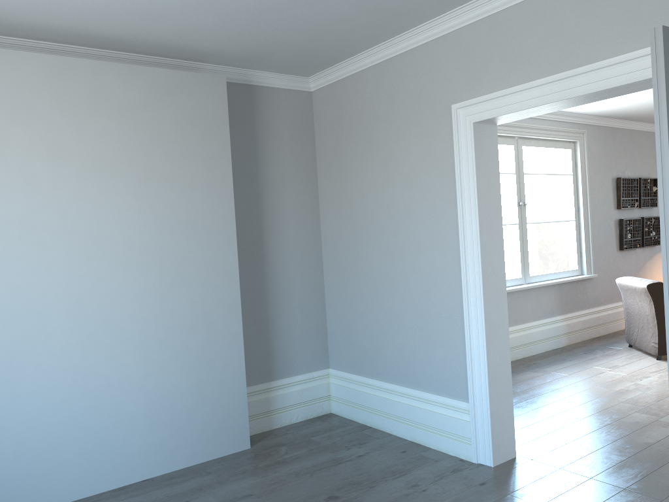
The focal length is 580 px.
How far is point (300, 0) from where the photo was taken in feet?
10.4

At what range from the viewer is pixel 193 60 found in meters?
4.06

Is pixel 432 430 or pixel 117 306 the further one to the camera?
pixel 432 430

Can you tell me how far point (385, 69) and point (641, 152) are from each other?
557 cm

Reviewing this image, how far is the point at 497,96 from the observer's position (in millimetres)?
3261

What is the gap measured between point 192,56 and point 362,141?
1334 mm

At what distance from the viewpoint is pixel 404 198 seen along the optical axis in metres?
3.98

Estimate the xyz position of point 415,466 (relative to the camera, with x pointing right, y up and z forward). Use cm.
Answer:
(50, -135, 357)

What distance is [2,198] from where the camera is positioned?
3204mm

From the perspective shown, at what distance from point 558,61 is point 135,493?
11.1 feet

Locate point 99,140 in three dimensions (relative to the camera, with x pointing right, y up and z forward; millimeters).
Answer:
(-1424, 645, 3514)

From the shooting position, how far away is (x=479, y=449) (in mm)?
3549

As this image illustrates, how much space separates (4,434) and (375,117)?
3039 millimetres

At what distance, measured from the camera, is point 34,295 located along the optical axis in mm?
3286

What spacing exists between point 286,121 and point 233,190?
2.44 feet

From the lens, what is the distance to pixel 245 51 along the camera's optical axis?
3949mm

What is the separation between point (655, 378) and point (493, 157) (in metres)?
3.04

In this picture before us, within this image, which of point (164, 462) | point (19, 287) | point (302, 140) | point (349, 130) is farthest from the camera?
point (302, 140)

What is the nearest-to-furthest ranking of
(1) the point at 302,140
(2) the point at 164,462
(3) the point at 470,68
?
(3) the point at 470,68
(2) the point at 164,462
(1) the point at 302,140

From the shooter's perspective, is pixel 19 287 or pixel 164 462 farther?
pixel 164 462

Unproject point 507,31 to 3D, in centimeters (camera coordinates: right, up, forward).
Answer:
(96, 120, 323)

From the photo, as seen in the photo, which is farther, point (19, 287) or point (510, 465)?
point (510, 465)

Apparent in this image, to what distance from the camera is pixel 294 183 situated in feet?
15.3
